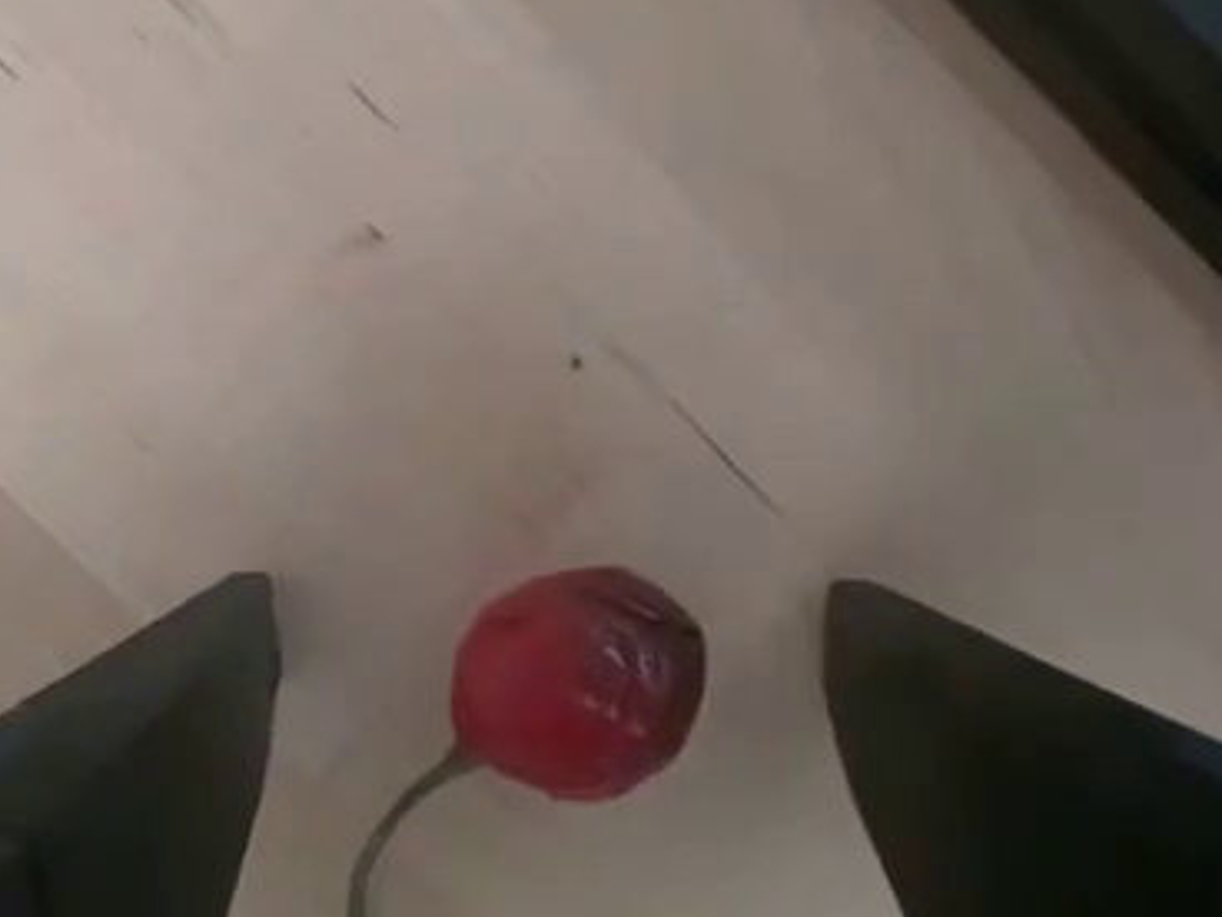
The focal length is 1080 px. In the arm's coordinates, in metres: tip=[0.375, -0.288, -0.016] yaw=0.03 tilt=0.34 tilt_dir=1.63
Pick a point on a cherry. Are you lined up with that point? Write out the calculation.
Cherry: pixel (576, 682)
Where the gripper would land: (559, 666)
Error right in the picture ≈ 0.000 m
Error up in the picture ≈ 0.001 m
Picture right, in the arm's axes = (cos(yaw), sin(yaw)) = (cos(0.03), sin(0.03)) = (1.000, 0.030)
Picture up, in the arm's axes = (-sin(yaw), cos(yaw)) = (-0.030, 1.000)
Move = error right · picture right + error up · picture up = 0.000 · (1.000, 0.030) + 0.001 · (-0.030, 1.000) = (0.000, 0.001) m
Goal = tip + move = (0.375, -0.288) + (0.000, 0.001) = (0.375, -0.287) m
Length of the move = √(0.000² + 0.001²) = 0.001 m
Lined up (within 0.02 m)? 0.001 < 0.02, so yes
